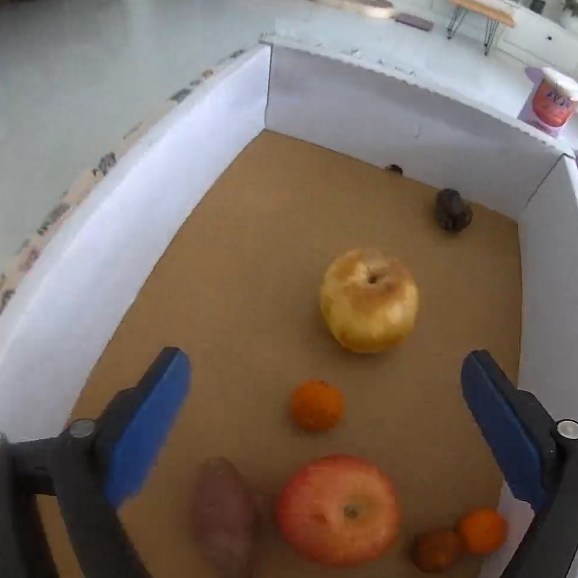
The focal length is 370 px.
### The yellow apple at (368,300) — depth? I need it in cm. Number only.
21.2

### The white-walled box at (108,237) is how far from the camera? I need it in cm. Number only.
18.5

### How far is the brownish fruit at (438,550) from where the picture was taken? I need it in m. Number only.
0.146

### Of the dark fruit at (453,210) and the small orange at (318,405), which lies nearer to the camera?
small orange

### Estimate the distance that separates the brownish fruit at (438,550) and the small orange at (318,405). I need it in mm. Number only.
115

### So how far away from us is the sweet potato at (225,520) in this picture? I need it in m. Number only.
0.140

